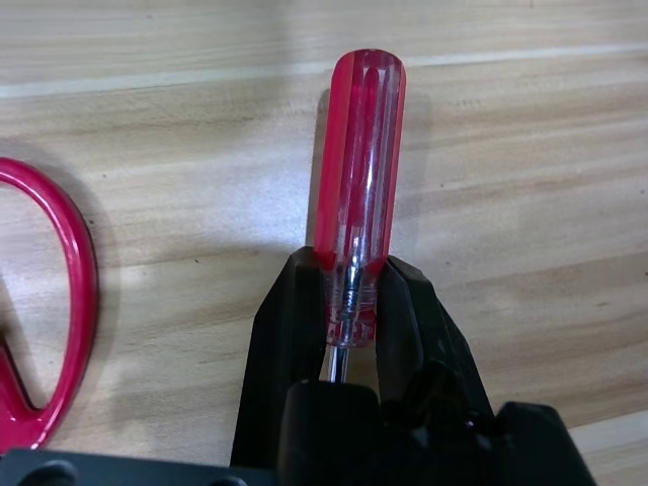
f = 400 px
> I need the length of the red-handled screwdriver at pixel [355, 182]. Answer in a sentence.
The actual length of the red-handled screwdriver at pixel [355, 182] is close to 8 cm.
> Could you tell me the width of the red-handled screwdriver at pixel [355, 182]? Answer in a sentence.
The physical width of the red-handled screwdriver at pixel [355, 182] comes out to 2 cm.
